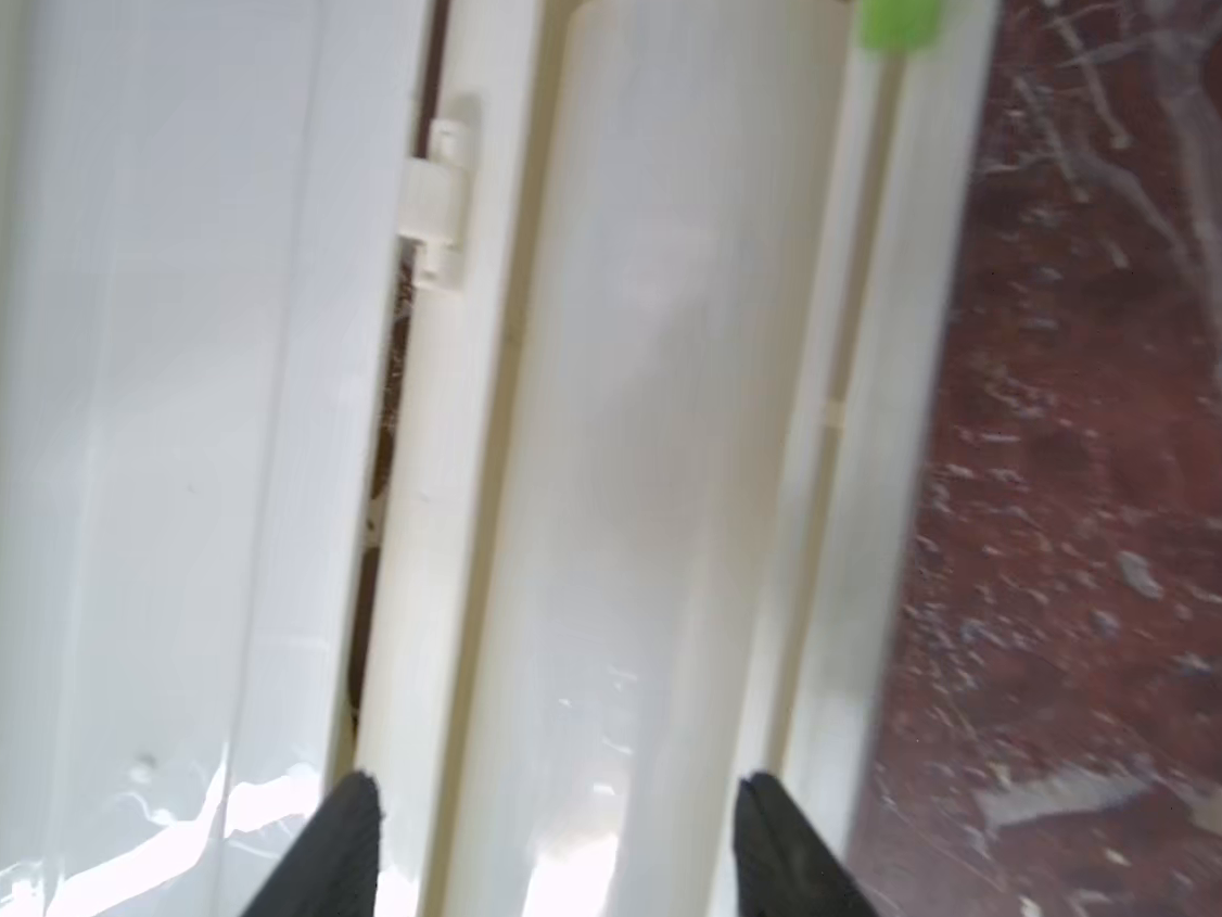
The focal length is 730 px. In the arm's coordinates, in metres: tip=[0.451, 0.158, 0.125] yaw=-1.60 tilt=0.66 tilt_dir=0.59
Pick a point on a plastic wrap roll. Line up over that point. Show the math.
Plastic wrap roll: at (701, 71)
Going straight down, the gripper lands at: (648, 707)
Error right in the picture ≈ 0.013 m
Error up in the picture ≈ 0.103 m
Picture right, in the arm's axes = (cos(yaw), sin(yaw)) = (cos(-1.60), sin(-1.60)) = (-0.029, -1.000)
Picture up, in the arm's axes = (-sin(yaw), cos(yaw)) = (1.000, -0.029)
Move = error right × picture right + error up × picture up = 0.013 × (-0.029, -1.000) + 0.103 × (1.000, -0.029) = (0.103, -0.016) m
New position = tip + move = (0.451, 0.158) + (0.103, -0.016) = (0.554, 0.142) m
Length of the move = √(0.103² + (-0.016)²) = 0.104 m
Lined up before moving (within 0.02 m)? 0.104 ≥ 0.02, so no
